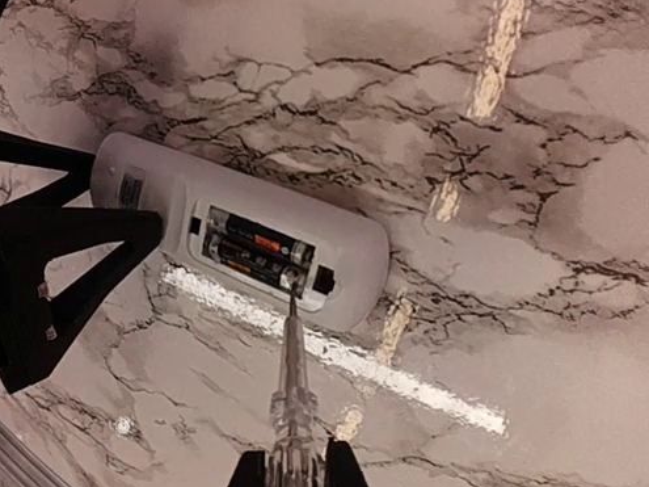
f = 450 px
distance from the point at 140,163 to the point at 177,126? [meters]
0.025

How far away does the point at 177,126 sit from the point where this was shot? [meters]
0.190

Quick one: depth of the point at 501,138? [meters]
0.150

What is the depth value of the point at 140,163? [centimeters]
17.9

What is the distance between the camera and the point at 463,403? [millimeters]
174

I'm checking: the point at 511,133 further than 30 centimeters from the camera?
No.

